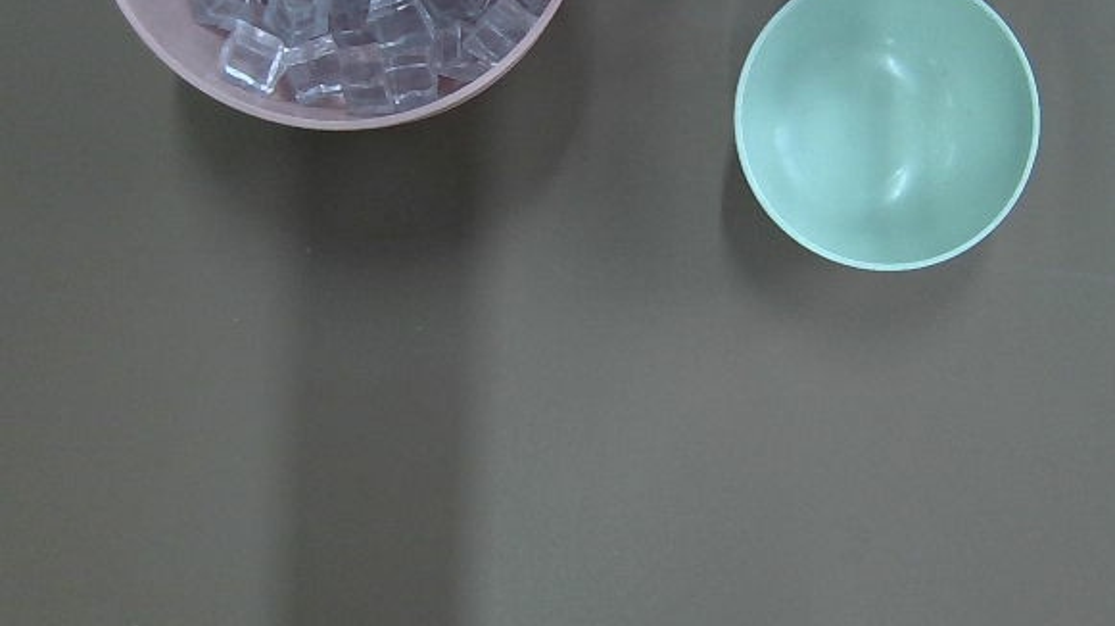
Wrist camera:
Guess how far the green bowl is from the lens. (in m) 0.441
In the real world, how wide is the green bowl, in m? 0.135
